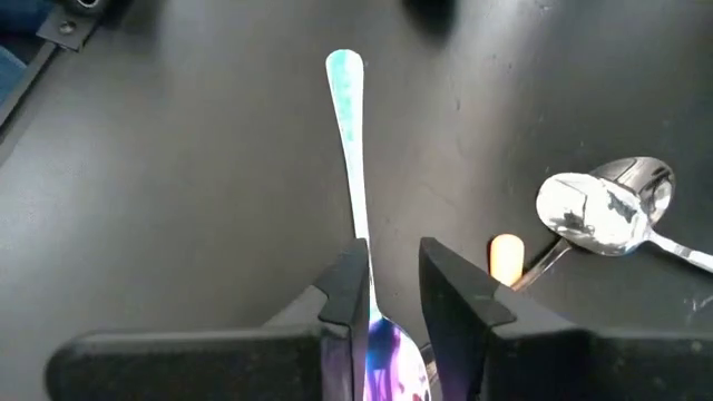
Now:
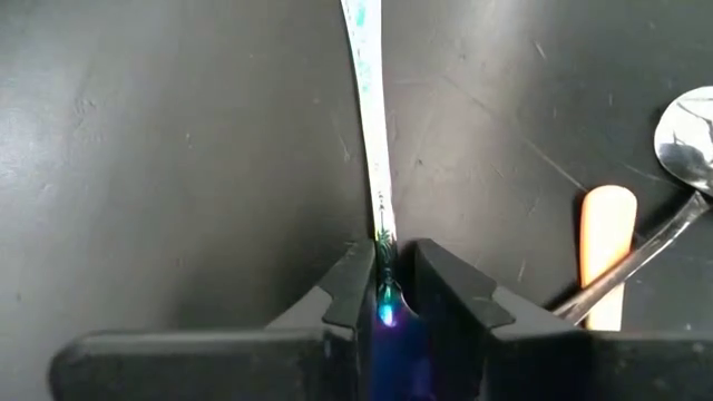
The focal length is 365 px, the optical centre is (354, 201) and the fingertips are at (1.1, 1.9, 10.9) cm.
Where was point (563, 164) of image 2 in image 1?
[479, 221]
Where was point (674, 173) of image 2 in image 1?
[548, 226]
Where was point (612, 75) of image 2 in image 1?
[509, 166]
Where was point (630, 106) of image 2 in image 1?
[520, 184]
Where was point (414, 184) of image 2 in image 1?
[385, 235]
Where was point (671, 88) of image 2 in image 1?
[547, 172]
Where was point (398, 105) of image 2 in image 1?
[372, 187]
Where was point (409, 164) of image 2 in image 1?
[381, 222]
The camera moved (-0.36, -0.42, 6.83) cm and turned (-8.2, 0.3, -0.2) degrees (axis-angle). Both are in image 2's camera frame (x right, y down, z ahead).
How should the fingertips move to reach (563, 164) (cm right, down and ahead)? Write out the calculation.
In image 1: (479, 221)
Lens distortion: small
With the camera's turn undone = (479, 221) rotated by (8.2, -0.3, 0.2) degrees = (477, 169)
Disparity in x = 477 - 563 = -86 px
Pixels from centre = 477 - 354 = 123 px
Depth = (focal length * move right - pixels from centre * move ahead) / disparity = (365 * (-0.36) - 123 * 6.83) / (-86) = (-131.4 - 840.09) / (-86) = -971.49 / (-86) = 11.3 cm
Right of the camera = (x - centre x) * depth / focal length = (563 - 354) * 11.3 / 365 = 6.5 cm
Down from the camera = (y - centre y) * depth / focal length = (164 - 201) * 11.3 / 365 = -1.1 cm
Offset = (right, down, depth) - fingertips = (6.5, -1.1, 11.3) - (1.1, 1.9, 10.9) = (5.4, -3.0, 0.4) cm
Is that point where the fingertips would close? no
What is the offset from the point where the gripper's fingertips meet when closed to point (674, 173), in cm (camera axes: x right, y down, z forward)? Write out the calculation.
In image 1: (548, 226)
Lens distortion: small
With the camera's turn undone = (548, 226) rotated by (8.2, -0.3, 0.2) degrees = (546, 174)
Disparity in x = 546 - 674 = -128 px
Pixels from centre = 546 - 354 = 192 px
Depth = (focal length * move right - pixels from centre * move ahead) / disparity = (365 * (-0.36) - 192 * 6.83) / (-128) = (-131.4 - 1311.36) / (-128) = -1442.76 / (-128) = 11.3 cm
Right of the camera: about 10.1 cm
Down from the camera: about -0.9 cm
Offset = (right, down, depth) - fingertips = (10.1, -0.9, 11.3) - (1.1, 1.9, 10.9) = (9.0, -2.8, 0.4) cm
Is that point where the fingertips would close? no
